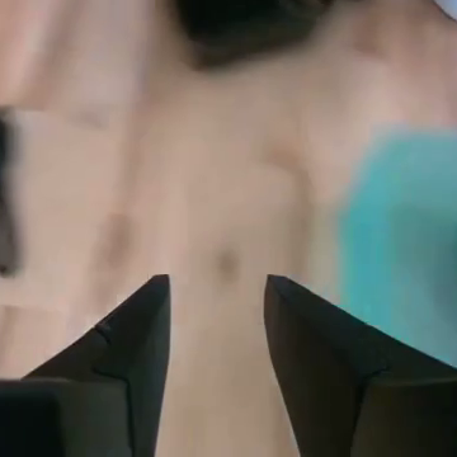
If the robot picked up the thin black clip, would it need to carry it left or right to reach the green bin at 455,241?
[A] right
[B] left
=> A
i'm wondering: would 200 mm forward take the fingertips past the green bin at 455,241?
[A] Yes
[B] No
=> A
